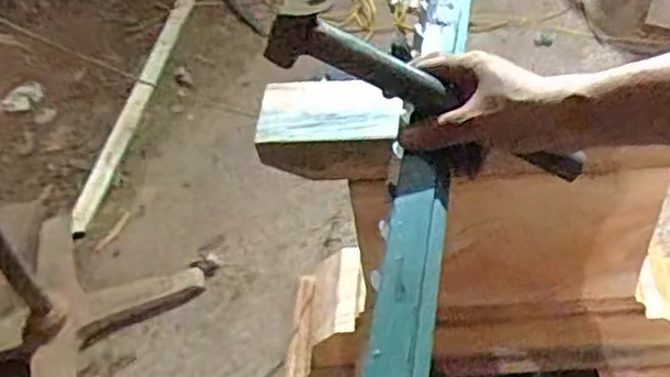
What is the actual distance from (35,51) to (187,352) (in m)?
0.942

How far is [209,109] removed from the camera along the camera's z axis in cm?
185.9

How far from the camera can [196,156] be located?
1766 mm

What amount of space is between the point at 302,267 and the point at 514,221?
23.26 inches

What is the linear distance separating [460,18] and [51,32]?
1659 millimetres

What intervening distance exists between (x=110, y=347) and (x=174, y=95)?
652 millimetres

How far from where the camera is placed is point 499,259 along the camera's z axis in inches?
43.70

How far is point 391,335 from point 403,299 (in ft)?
0.082

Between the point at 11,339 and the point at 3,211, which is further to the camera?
the point at 3,211

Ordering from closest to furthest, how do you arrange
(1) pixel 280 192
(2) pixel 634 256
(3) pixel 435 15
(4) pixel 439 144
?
(4) pixel 439 144 → (3) pixel 435 15 → (2) pixel 634 256 → (1) pixel 280 192

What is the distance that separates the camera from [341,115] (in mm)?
947

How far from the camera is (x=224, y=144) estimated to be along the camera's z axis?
1797 mm

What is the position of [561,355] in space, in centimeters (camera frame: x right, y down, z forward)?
(40.5, 29.7, 127.5)

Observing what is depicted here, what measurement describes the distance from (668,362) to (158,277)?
38.83 inches

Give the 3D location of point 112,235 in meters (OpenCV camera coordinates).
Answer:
(-0.447, 0.089, 1.651)

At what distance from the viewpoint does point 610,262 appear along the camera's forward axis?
1106mm

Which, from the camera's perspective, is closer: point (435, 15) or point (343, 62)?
point (343, 62)

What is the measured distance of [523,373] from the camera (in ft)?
4.279

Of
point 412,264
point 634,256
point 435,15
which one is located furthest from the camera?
point 634,256

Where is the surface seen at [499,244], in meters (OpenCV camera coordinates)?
(0.250, 0.085, 1.083)

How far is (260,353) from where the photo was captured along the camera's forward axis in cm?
143.4

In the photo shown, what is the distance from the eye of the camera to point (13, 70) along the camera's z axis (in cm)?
190.4

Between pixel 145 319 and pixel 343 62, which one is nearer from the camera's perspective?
pixel 343 62
